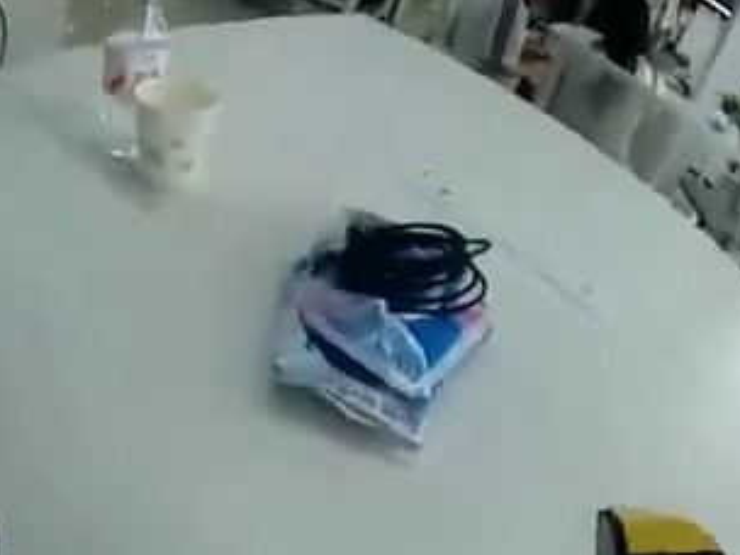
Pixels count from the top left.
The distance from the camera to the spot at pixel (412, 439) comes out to 0.306 m.
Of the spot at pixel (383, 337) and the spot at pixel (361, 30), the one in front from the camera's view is the spot at pixel (383, 337).
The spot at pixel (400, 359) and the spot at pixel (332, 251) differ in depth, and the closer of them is the spot at pixel (400, 359).
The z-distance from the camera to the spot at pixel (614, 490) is 0.350 m.
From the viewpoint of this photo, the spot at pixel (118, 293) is 0.321 m away.
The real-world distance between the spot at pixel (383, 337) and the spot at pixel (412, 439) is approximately 0.068 m.
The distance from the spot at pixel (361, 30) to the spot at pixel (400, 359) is 0.904 m.
